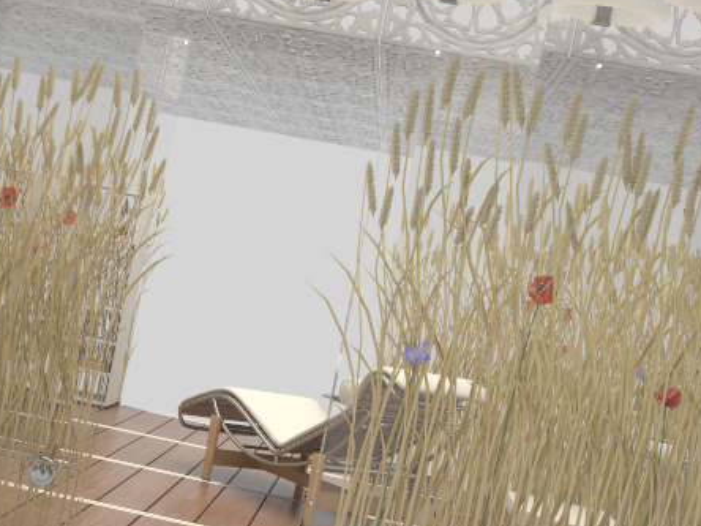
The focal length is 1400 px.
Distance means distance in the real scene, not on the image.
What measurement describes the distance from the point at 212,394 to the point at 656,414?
4207 millimetres

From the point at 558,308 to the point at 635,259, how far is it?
8.3 inches

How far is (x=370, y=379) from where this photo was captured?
3400mm

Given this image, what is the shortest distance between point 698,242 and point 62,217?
221 cm

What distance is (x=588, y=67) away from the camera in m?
3.40

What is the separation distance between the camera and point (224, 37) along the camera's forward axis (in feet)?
34.5

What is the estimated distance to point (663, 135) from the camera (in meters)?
3.39

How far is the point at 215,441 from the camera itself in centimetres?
719

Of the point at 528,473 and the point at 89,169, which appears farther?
the point at 89,169

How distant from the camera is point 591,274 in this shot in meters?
3.39

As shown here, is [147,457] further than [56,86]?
Yes

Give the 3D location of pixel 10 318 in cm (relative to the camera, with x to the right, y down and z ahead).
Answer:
(-116, 19, 469)

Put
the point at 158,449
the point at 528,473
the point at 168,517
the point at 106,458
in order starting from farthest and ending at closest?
the point at 158,449 → the point at 106,458 → the point at 168,517 → the point at 528,473

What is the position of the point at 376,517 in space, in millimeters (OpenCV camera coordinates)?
(61, 612, 3392)

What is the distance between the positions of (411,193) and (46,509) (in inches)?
78.6

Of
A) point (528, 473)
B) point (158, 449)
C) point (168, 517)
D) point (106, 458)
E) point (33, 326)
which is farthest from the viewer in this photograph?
point (158, 449)

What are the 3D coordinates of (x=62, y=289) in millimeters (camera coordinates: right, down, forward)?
(-977, 91, 4683)

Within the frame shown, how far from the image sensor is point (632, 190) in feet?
11.1

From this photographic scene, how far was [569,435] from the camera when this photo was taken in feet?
11.1

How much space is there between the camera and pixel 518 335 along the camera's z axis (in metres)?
3.39

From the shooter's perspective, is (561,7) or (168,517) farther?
(168,517)

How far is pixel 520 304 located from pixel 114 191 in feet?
5.88

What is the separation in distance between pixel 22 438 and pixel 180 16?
5789mm
